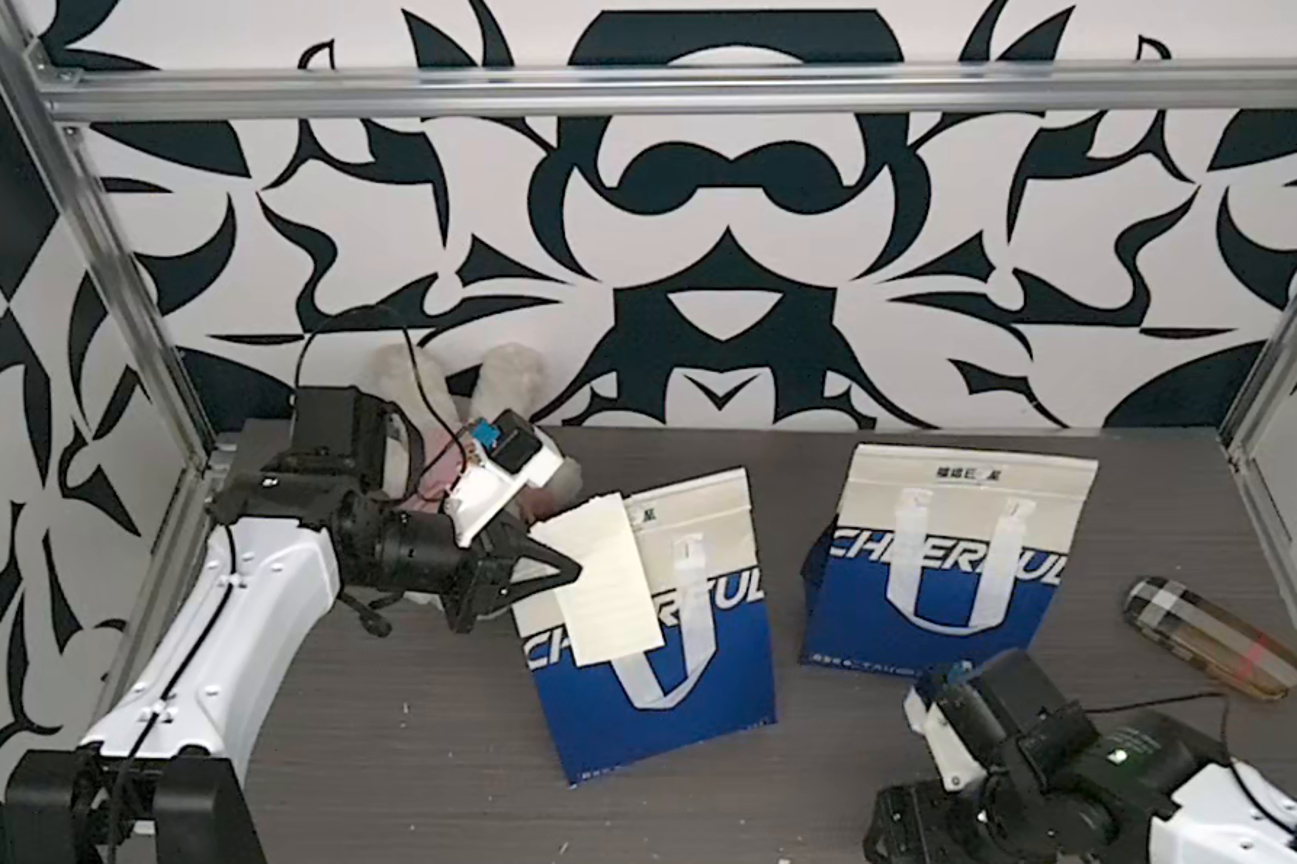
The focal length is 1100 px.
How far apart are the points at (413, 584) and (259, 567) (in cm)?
16.8
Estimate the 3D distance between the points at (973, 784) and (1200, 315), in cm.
68.7
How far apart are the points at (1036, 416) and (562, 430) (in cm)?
54.2
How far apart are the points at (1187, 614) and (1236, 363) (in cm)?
33.2
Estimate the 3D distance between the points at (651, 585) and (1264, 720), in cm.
59.8
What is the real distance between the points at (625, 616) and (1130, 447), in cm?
70.1
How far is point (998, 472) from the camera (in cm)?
86.1
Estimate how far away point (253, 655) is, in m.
0.544
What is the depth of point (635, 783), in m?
0.958
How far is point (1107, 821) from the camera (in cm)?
58.0
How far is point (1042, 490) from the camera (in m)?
0.872
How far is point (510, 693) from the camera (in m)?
0.862
